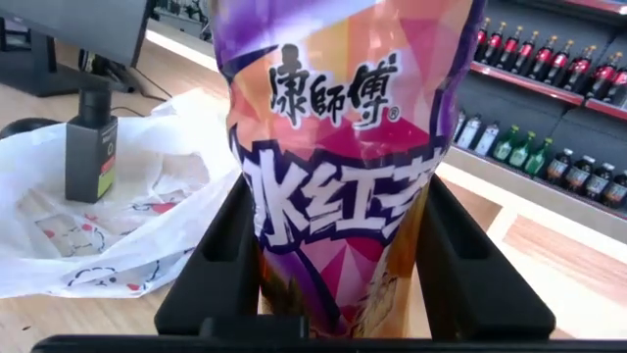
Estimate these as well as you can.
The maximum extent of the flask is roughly 14.1 cm.
